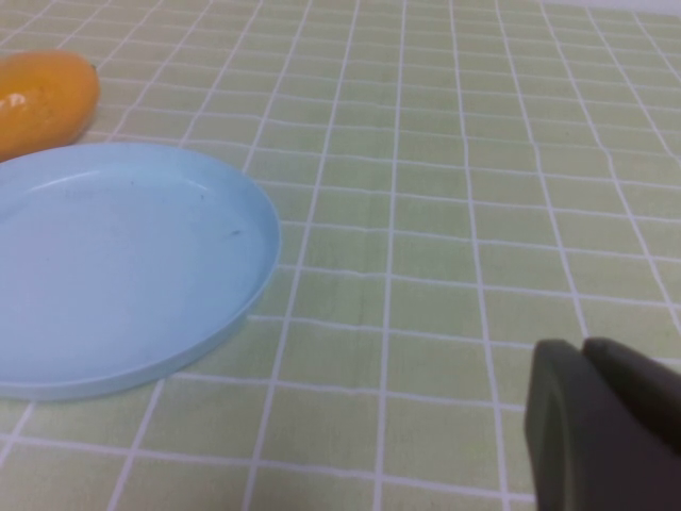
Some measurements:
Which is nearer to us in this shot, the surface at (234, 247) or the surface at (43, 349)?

The surface at (43, 349).

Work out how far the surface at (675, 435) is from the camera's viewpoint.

3.3 inches.

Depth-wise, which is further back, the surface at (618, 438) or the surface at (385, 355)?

The surface at (385, 355).

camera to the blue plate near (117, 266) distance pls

12.2 inches.

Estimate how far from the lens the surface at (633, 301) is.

12.4 inches.

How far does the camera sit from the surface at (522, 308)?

12.1 inches.

